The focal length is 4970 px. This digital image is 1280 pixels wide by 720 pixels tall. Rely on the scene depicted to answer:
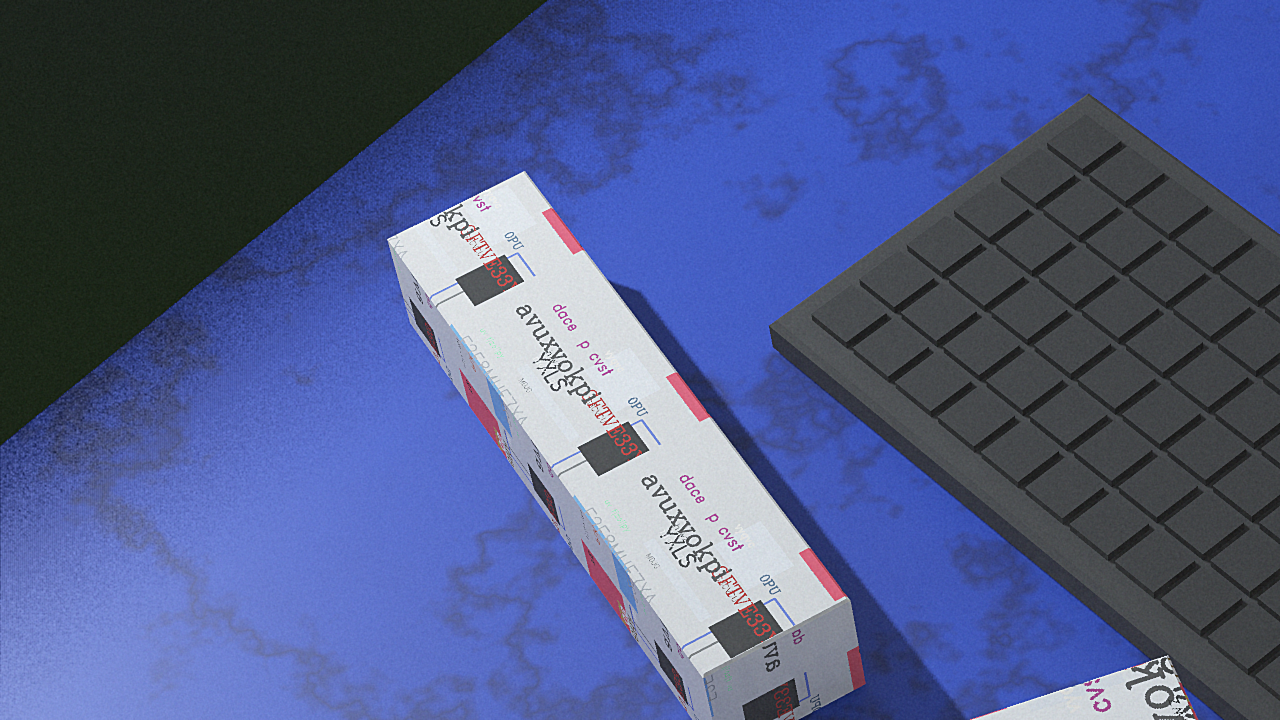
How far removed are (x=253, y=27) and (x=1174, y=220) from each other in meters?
0.660

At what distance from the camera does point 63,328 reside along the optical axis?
81.14 inches

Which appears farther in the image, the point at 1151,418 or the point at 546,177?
the point at 546,177

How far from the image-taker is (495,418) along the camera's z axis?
4.823 ft

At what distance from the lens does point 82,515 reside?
149.4 centimetres

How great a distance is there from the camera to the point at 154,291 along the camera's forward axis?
2.092 m

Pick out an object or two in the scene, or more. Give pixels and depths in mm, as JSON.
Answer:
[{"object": "box", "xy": [626, 461], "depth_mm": 1424}]

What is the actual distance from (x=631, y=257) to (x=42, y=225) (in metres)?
0.546

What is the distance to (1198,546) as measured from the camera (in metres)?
1.405

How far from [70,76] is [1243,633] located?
29.40 inches

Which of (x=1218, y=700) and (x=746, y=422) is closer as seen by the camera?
(x=1218, y=700)

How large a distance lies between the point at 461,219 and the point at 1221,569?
0.258 m

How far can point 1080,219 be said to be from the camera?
1490mm

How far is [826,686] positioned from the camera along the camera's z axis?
1.402 m

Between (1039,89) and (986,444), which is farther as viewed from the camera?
(1039,89)

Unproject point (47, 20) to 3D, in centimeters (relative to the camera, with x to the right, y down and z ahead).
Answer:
(-23.4, -13.4, 196.1)

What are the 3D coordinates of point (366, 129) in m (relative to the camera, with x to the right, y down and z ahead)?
(-0.118, -0.099, 2.143)

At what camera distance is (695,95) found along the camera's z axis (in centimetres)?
157.0
